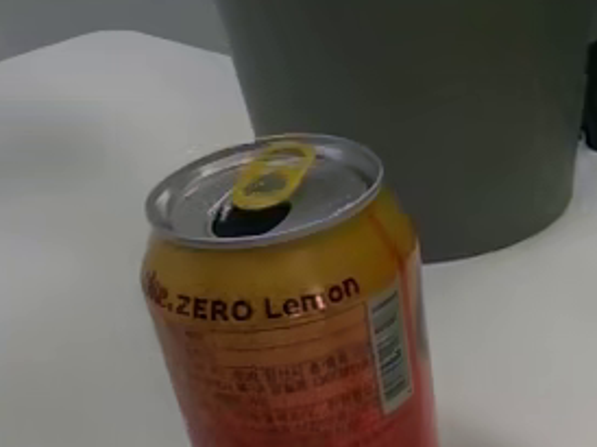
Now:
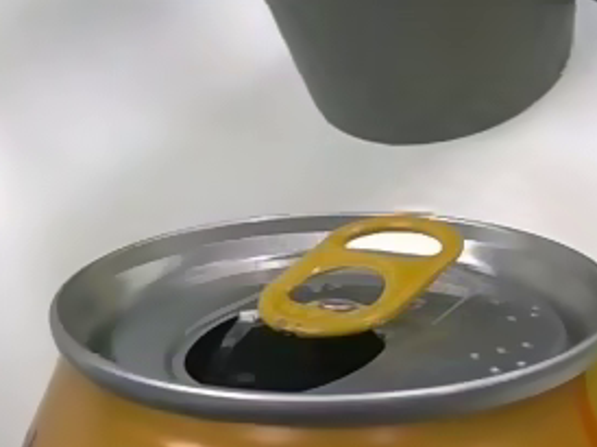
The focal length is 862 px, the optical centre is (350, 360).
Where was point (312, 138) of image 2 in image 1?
hidden
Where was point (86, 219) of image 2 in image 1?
[3, 351]
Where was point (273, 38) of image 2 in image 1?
hidden
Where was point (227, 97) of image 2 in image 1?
hidden
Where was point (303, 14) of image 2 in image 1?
[312, 98]
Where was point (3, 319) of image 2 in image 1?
out of view
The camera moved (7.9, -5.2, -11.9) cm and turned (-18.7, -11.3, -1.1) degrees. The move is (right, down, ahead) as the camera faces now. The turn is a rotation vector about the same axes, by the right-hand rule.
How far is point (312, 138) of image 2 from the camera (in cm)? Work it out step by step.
In image 1: hidden, so can't triangulate
Depth ≈ 50.6 cm
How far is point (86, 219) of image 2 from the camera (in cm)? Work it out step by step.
In image 1: (3, 351)
Lens distortion: small
Without the rotation = (3, 351) rotated by (18.7, 11.3, 1.1) degrees = (178, 61)
Disparity in y = 61 - 219 = -158 px
Pixels from centre = 61 - 360 = -299 px
Depth = (focal length · move down - pixels from centre · move ahead) / disparity = (862 · (-5.2) - (-299) · (-11.9)) / (-158) = (-4482.4 - 3558.1) / (-158) = -8040.5 / (-158) = 50.9 cm
